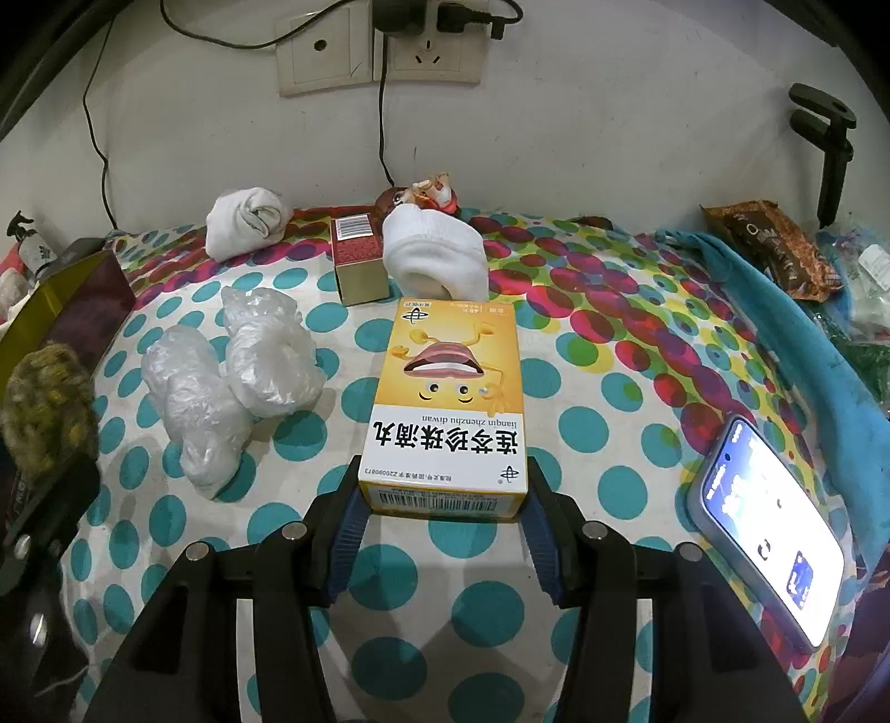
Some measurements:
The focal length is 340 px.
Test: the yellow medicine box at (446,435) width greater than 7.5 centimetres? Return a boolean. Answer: false
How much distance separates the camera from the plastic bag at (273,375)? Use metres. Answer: 0.113 metres
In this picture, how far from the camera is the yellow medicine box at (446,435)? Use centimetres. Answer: 10.5 centimetres
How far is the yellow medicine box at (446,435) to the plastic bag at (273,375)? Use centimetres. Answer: 6.6 centimetres
